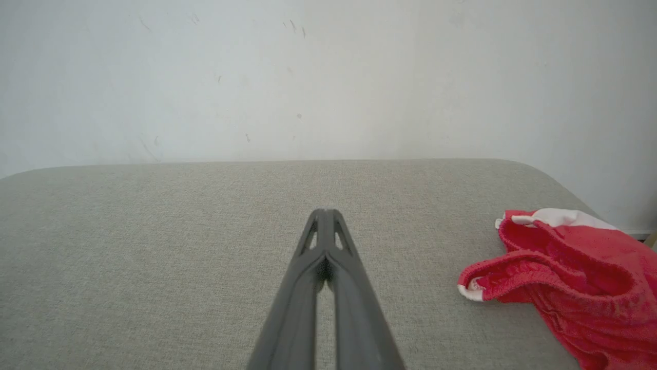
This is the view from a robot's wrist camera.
The camera's distance to pixel 491,59 is greater than its distance to pixel 494,284 by 246 millimeters.
The camera's distance to pixel 108,79 is greater than its distance to pixel 459,185 by 161 millimeters.
The camera's distance to pixel 272,59 is greater than its distance to pixel 512,217 by 244 millimeters.
